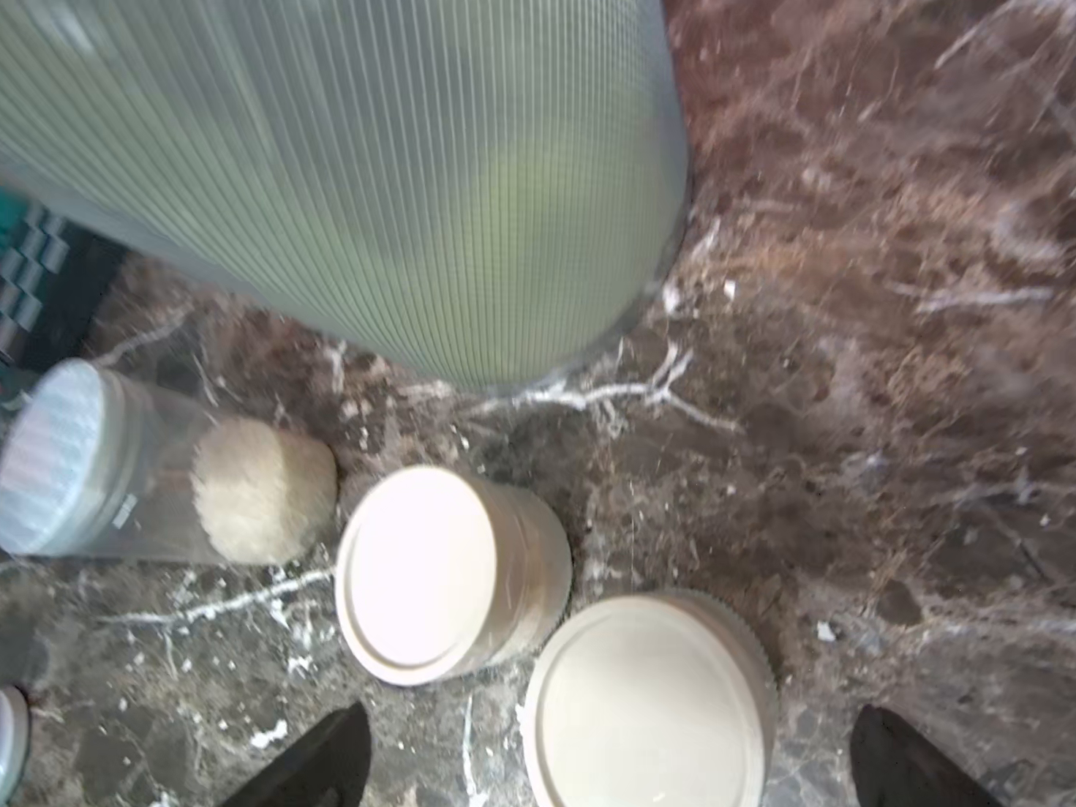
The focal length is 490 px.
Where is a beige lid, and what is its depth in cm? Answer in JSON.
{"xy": [648, 705], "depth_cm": 15.3}
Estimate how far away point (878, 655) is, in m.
0.198
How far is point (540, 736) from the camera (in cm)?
16.4
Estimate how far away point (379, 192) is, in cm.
13.8
